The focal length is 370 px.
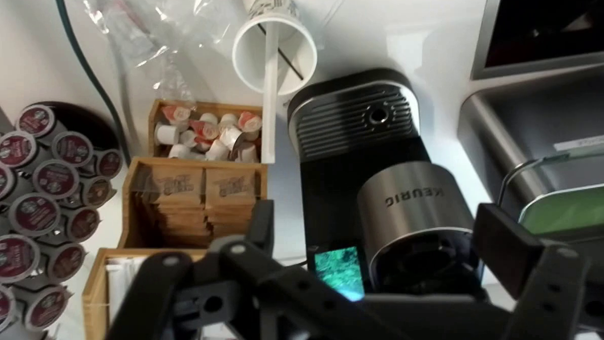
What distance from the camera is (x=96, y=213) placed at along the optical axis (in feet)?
1.651

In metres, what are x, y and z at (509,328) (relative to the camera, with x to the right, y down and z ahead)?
(0.042, 0.032, 0.075)

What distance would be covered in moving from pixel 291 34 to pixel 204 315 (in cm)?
37.1

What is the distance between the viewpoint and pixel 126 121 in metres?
0.582

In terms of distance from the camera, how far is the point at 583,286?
0.303 ft

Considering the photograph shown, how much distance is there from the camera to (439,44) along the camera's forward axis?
52.2 cm

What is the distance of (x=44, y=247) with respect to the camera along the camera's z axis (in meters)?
0.430

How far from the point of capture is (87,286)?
34.5 centimetres

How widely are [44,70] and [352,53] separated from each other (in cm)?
42.5

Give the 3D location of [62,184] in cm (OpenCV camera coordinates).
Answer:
(-30.0, 1.9, 46.8)

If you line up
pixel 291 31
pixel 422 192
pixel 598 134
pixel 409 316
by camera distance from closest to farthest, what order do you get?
pixel 409 316 → pixel 422 192 → pixel 291 31 → pixel 598 134

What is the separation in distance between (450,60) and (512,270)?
18.75 inches

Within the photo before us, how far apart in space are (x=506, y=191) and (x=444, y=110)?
17.0 cm

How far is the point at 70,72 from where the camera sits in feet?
1.711

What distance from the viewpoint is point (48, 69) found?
51.6 centimetres

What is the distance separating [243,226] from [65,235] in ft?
0.714

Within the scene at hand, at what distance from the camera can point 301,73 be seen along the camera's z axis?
1.372 feet

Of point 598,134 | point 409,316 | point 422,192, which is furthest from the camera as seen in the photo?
point 598,134

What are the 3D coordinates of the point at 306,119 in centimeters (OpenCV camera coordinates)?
(0.6, -7.5, 55.3)

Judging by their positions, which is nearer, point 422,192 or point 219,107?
point 422,192

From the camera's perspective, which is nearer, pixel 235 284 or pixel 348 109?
pixel 235 284

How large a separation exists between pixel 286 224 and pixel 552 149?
1.639ft

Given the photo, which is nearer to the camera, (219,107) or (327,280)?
(327,280)
